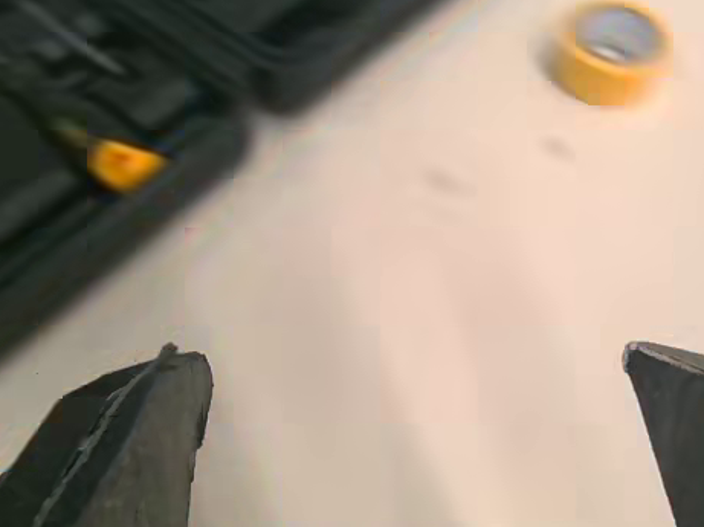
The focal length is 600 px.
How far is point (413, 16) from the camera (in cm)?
27.8
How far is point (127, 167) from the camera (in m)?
0.220
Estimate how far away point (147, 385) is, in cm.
7.6
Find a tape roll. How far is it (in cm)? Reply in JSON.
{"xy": [613, 45], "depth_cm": 27.0}
